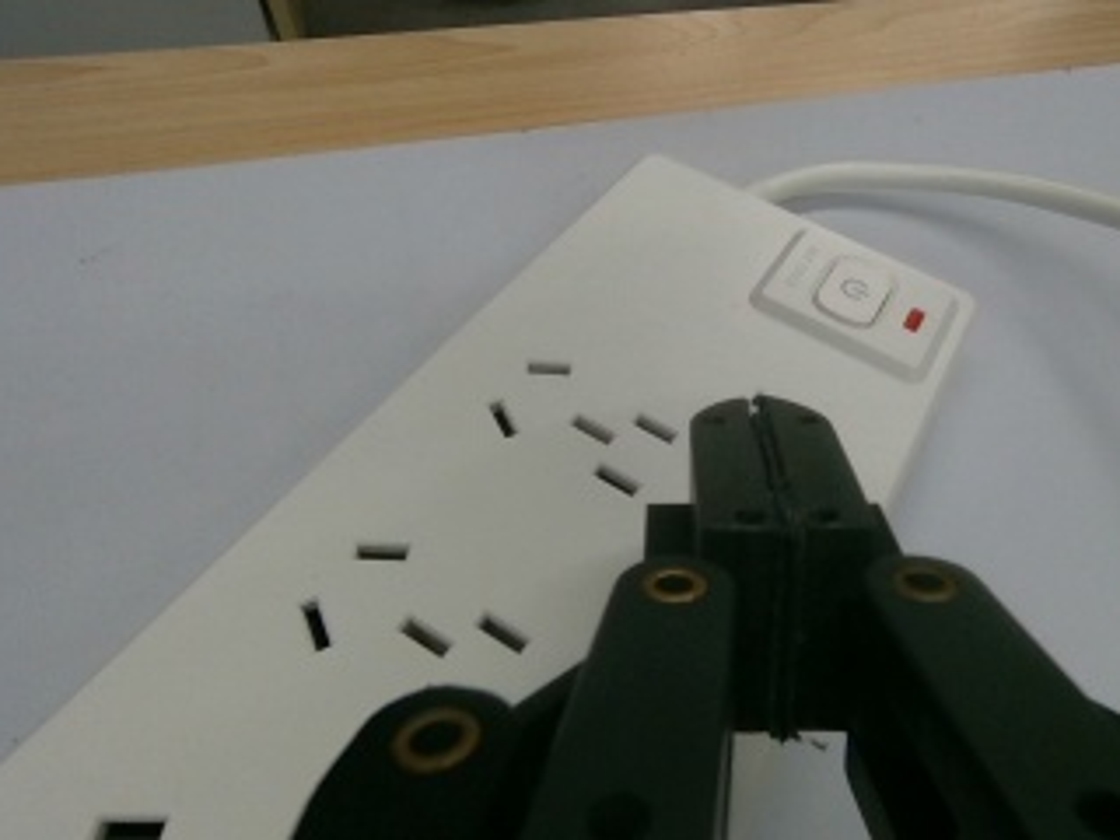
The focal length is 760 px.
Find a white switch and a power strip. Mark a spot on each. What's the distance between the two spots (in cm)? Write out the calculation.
White switch: at (852, 292), depth ~ 15.9 cm
Power strip: at (425, 568), depth ~ 11.7 cm
Difference across the image ~ 9.0 cm
Depth difference = 15.9 - 11.7 = 4.2 cm
Distance = sqrt(difference across the image**2 + depth difference**2) = sqrt(9.0**2 + 4.2**2) = 9.9 cm
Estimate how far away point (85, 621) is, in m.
0.131
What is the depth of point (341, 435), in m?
0.157
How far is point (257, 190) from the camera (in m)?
0.196
